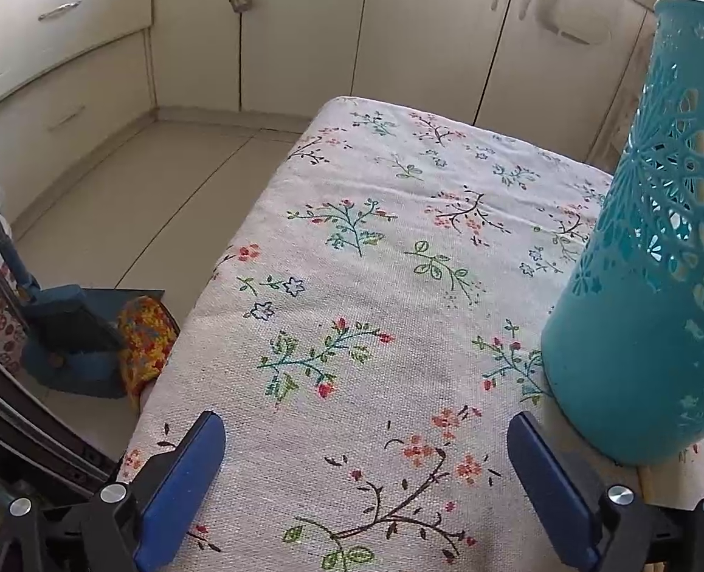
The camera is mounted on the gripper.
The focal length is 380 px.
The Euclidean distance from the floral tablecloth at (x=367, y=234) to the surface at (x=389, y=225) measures 0.6 inches.
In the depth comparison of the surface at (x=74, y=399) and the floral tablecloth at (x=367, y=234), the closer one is the floral tablecloth at (x=367, y=234).
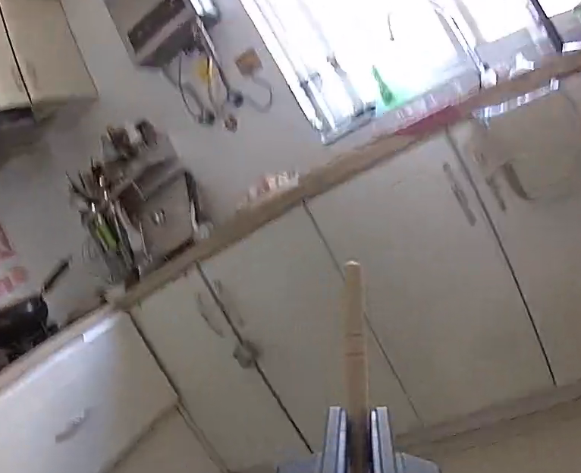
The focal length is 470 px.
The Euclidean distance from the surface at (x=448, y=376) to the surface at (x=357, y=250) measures 15.1 inches.
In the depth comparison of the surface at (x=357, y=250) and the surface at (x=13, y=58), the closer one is the surface at (x=357, y=250).
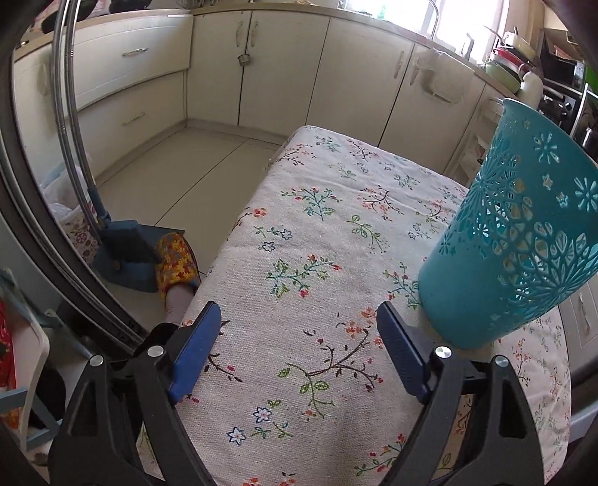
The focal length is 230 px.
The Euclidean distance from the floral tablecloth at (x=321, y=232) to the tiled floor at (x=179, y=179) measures 35.6 inches.
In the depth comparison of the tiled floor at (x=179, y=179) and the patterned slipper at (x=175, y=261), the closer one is the patterned slipper.
